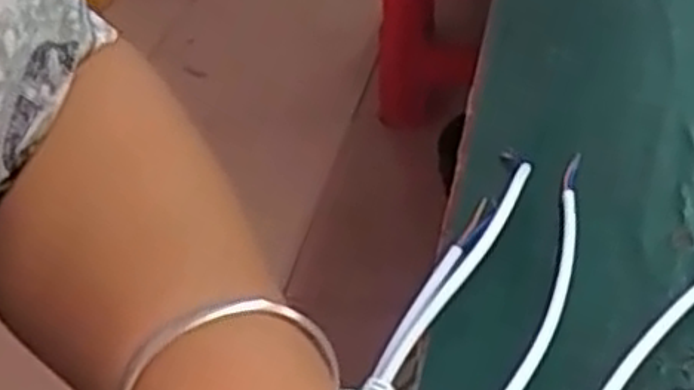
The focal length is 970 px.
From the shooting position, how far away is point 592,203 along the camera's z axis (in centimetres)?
41.3

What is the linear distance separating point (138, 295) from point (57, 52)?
0.272ft

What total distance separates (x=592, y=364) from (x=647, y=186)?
0.106m

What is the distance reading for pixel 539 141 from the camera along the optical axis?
452 millimetres

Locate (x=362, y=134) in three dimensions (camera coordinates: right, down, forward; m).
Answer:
(0.031, -0.111, 1.791)

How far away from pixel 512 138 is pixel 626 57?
10.3 cm

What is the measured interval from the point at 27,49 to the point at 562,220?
0.217 meters

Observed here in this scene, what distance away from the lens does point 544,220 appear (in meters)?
0.409

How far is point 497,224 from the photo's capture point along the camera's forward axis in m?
0.407

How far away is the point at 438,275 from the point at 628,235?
0.081 metres

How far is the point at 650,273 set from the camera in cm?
37.3

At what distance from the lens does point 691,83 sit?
1.563ft

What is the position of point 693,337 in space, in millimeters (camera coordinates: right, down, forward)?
(126, 53, 345)

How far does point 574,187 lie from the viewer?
1.386 feet

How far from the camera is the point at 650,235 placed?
0.392 m

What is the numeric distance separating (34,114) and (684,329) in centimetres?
22.9

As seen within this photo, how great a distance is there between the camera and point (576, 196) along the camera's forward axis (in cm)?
41.8

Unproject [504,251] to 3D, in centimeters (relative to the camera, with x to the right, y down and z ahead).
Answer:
(6.5, 2.3, 39.6)
